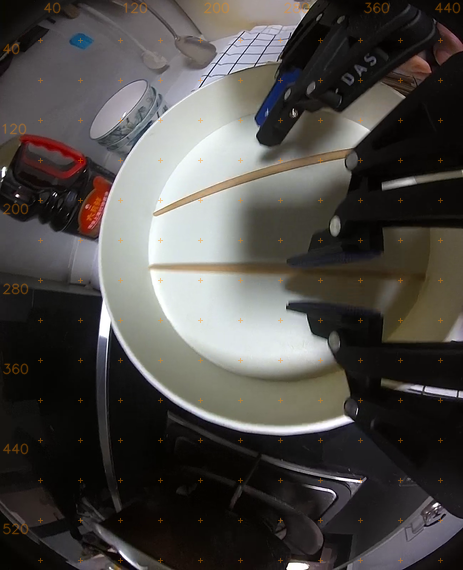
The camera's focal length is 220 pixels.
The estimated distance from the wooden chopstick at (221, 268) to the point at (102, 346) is twenty-three centimetres.
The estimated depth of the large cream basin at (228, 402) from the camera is twelve centimetres.
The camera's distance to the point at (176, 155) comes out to twenty centimetres.
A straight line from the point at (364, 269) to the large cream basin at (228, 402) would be thirteen centimetres long.
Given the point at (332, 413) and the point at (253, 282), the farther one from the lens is the point at (253, 282).
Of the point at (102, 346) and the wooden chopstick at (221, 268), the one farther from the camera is the point at (102, 346).
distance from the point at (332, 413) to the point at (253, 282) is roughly eleven centimetres
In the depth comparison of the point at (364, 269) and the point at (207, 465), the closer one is the point at (364, 269).
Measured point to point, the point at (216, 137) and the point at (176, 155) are five centimetres apart.
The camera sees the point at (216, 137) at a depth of twenty centimetres.
